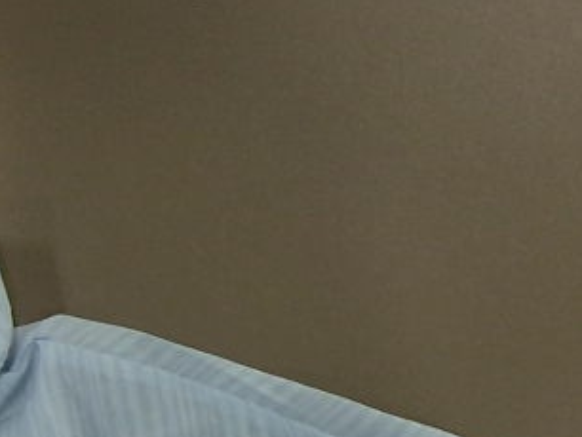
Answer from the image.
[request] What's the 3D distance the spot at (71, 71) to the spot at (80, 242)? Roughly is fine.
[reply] The vector from the spot at (71, 71) to the spot at (80, 242) has a length of 61 millimetres.
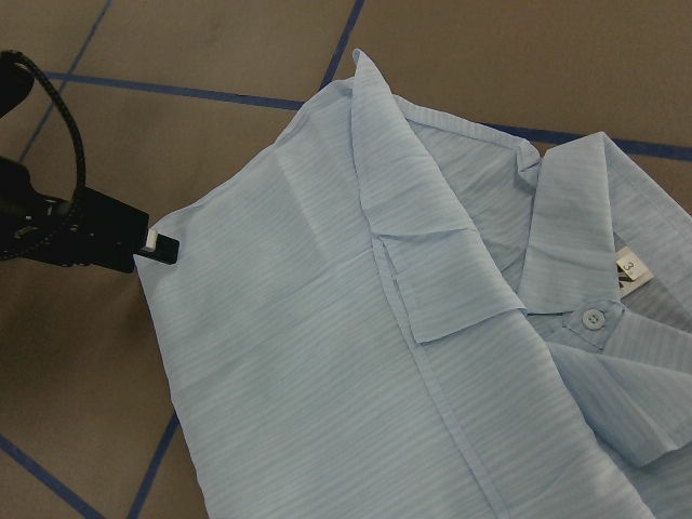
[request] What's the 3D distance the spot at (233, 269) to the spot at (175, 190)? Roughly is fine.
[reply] The vector from the spot at (233, 269) to the spot at (175, 190) has a length of 120 millimetres.
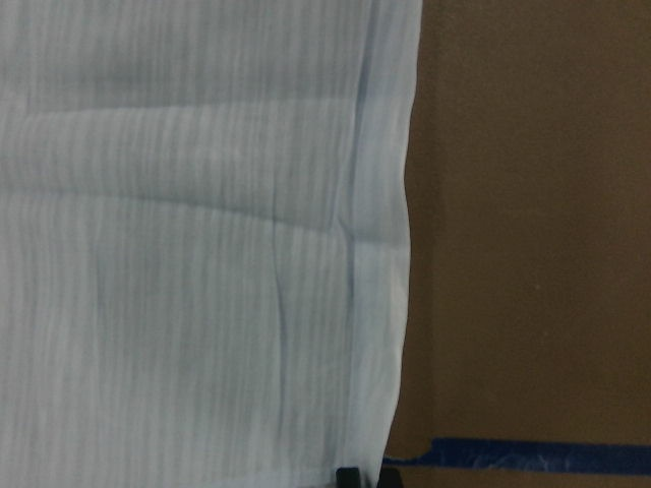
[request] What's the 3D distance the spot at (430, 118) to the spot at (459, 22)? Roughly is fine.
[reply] The vector from the spot at (430, 118) to the spot at (459, 22) has a length of 32 millimetres.
